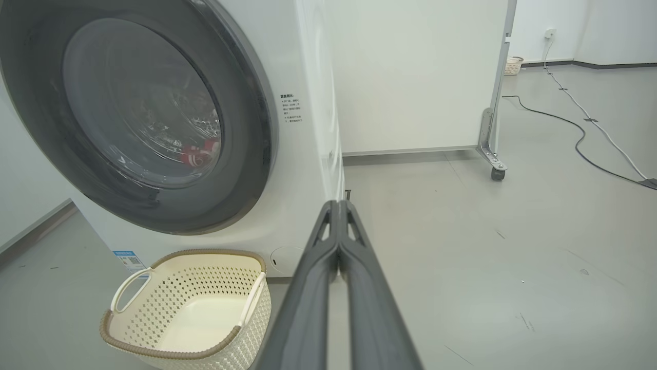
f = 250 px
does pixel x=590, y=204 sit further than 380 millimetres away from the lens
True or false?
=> True.
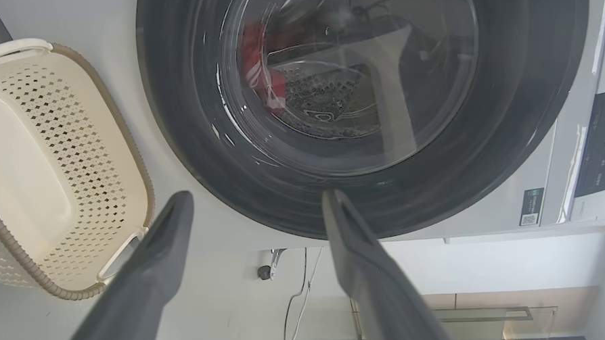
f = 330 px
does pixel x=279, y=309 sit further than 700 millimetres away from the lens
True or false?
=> True.
